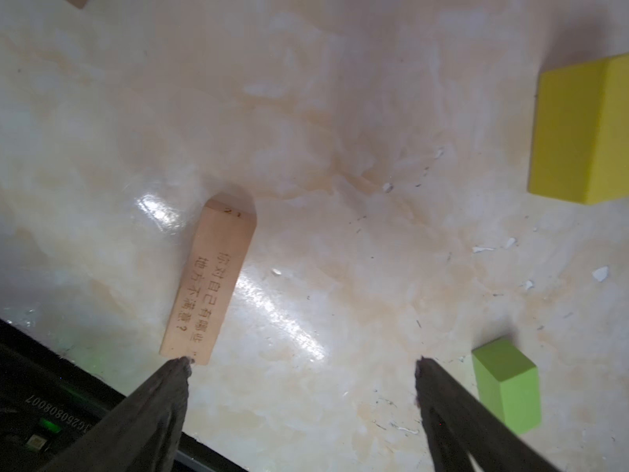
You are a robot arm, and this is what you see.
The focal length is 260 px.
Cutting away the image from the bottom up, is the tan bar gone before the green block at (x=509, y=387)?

no

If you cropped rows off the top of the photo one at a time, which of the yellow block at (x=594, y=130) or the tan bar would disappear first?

the yellow block

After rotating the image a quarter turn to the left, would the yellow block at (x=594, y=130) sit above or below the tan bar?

above

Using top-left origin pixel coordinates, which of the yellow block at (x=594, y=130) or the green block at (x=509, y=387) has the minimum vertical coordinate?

the yellow block

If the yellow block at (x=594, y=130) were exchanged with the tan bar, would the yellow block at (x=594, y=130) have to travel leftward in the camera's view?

yes

